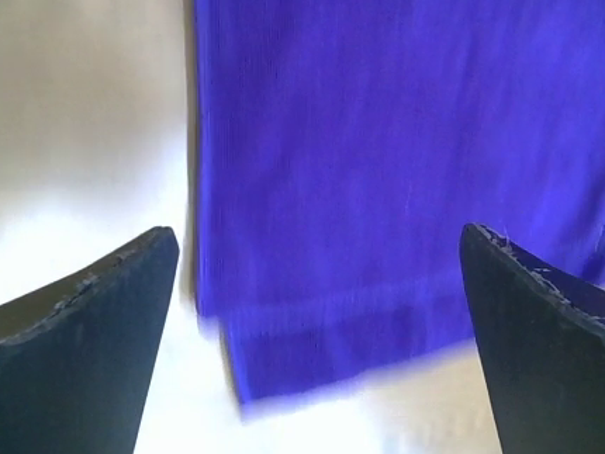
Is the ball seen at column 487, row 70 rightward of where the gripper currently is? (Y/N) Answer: not in this picture
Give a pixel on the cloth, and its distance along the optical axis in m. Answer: column 432, row 85, 0.27 meters
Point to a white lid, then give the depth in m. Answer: white lid not visible
